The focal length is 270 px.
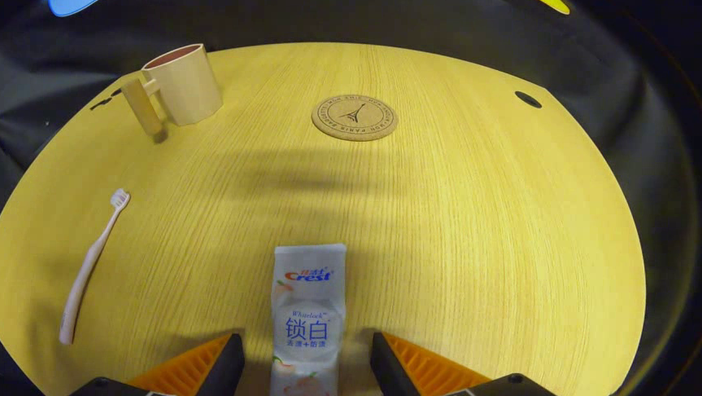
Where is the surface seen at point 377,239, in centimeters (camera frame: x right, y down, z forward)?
(2.0, 3.4, 18.8)

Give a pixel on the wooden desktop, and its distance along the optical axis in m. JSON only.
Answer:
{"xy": [474, 237], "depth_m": 0.195}

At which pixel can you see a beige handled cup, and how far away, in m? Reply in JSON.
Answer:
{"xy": [180, 85], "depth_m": 0.226}

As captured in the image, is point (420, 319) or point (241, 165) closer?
point (420, 319)

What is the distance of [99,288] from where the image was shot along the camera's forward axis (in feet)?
0.440

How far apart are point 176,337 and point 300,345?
9.3 centimetres

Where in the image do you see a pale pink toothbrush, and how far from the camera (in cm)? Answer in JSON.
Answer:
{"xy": [84, 276], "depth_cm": 13.0}

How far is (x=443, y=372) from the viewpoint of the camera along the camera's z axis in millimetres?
89

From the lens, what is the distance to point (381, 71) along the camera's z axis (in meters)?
0.375

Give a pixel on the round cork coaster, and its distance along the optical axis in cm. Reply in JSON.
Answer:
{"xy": [355, 116], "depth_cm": 28.1}

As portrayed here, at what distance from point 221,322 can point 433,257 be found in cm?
15.9

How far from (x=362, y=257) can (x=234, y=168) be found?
149 mm

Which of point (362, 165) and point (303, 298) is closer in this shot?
point (303, 298)

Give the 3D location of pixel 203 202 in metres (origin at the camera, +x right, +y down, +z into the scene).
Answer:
(-0.125, 0.002, 0.199)

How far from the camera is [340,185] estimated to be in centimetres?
21.9

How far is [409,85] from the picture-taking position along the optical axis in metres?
0.348

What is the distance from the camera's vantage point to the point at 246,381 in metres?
0.115

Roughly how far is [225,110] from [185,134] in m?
0.064

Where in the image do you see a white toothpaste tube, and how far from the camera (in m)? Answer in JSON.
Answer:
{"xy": [303, 352], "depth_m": 0.121}

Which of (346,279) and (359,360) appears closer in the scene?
(359,360)

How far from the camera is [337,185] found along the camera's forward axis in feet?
0.719

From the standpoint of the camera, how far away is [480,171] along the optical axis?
243 millimetres
